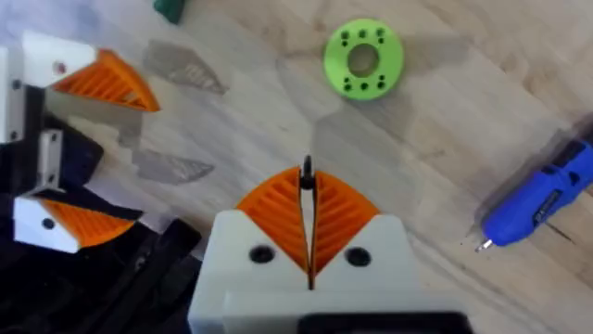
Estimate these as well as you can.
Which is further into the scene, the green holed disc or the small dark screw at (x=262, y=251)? the green holed disc
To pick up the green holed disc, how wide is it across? 3.6 in
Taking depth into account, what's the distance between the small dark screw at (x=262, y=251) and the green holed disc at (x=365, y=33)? 12.5 in
